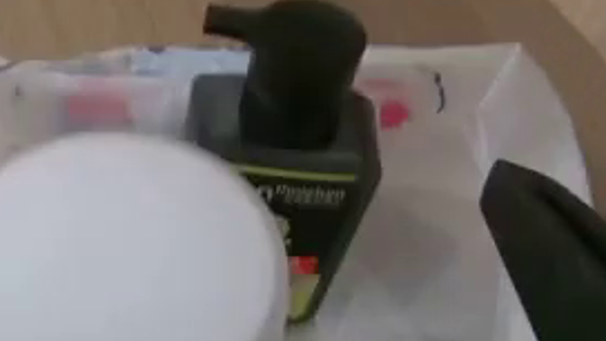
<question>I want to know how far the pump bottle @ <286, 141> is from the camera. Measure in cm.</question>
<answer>about 22.6 centimetres</answer>
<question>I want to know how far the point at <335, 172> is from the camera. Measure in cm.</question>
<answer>about 23.1 centimetres</answer>
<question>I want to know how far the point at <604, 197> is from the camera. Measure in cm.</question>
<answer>about 39.7 centimetres</answer>
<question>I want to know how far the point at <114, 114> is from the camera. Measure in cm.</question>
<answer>about 27.2 centimetres</answer>
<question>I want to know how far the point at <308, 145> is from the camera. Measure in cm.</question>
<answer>about 22.7 centimetres</answer>
